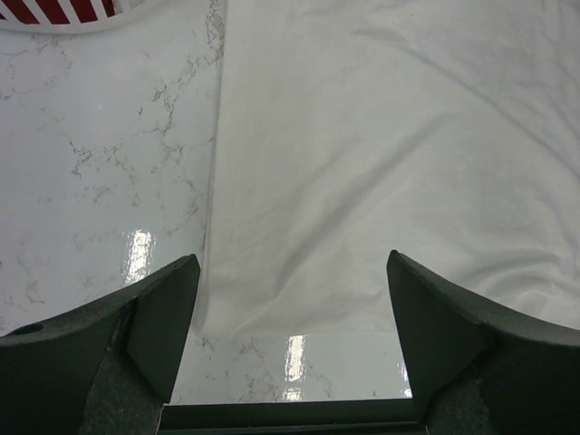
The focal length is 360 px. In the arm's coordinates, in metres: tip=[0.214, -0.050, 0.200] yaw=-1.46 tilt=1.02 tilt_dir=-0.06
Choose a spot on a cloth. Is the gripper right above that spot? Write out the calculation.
Cloth: at (410, 127)
Where the gripper would land: (237, 262)
Error right in the image ~ 0.189 m
Error up in the image ~ 0.149 m
Image right, in the arm's axes = (cos(yaw), sin(yaw)) = (cos(-1.46), sin(-1.46)) = (0.111, -0.994)
Image up, in the arm's axes = (-sin(yaw), cos(yaw)) = (0.994, 0.111)
Move = error right * image right + error up * image up = 0.189 * (0.111, -0.994) + 0.149 * (0.994, 0.111) = (0.169, -0.171) m
New position = tip + move = (0.214, -0.050) + (0.169, -0.171) = (0.383, -0.221) m
Distance to move = sqrt(0.169**2 + (-0.171)**2) = 0.240 m
Lined up (within 0.02 m)? 0.240 >= 0.02, so no
